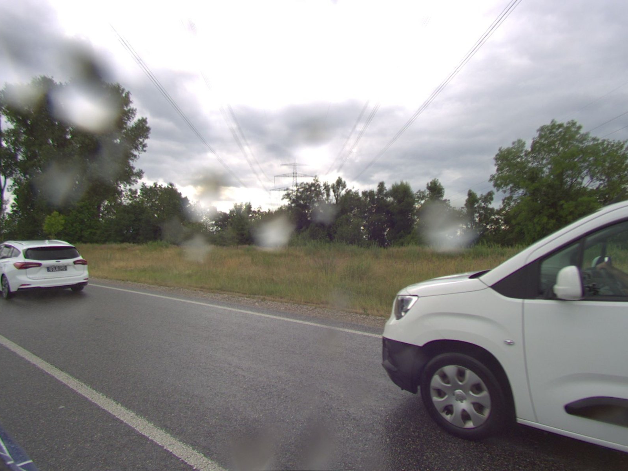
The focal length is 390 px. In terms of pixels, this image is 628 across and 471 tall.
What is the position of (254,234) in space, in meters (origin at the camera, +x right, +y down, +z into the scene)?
(-7.44, -0.17, 48.76)

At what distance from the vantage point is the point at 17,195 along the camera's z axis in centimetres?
6777

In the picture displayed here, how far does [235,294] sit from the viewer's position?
10422mm

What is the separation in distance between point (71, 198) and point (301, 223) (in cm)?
3888

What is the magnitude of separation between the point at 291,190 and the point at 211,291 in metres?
42.0

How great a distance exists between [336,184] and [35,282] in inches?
1860

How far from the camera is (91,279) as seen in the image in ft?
30.2

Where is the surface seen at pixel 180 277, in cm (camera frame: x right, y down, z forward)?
(-517, 160, 1502)

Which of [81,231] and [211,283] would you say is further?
[81,231]

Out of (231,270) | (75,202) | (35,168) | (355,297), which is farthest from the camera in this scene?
(35,168)

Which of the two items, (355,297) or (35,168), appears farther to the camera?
(35,168)

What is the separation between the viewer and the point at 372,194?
168ft

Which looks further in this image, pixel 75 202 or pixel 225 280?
pixel 75 202

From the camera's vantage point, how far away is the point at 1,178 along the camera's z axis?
75237mm

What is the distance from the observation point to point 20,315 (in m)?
7.70

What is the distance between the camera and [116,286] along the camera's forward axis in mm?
11780

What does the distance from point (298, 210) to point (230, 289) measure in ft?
130

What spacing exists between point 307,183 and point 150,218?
83.7ft

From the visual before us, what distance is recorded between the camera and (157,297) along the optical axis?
387 inches

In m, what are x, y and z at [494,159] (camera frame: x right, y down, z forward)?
(18.44, -7.58, 40.69)

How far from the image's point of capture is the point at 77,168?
212 feet

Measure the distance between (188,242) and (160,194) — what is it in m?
11.4

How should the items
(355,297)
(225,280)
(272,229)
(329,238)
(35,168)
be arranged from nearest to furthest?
(355,297) → (225,280) → (329,238) → (272,229) → (35,168)
